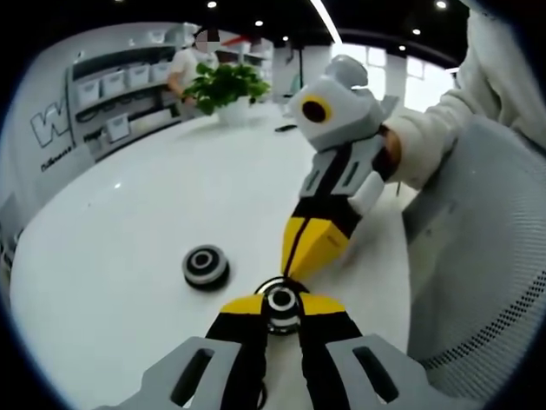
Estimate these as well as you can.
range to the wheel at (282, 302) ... 0.113 m
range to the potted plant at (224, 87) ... 0.601 m
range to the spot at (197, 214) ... 0.234 m
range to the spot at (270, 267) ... 0.166 m
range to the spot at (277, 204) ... 0.248 m
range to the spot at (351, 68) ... 0.113 m
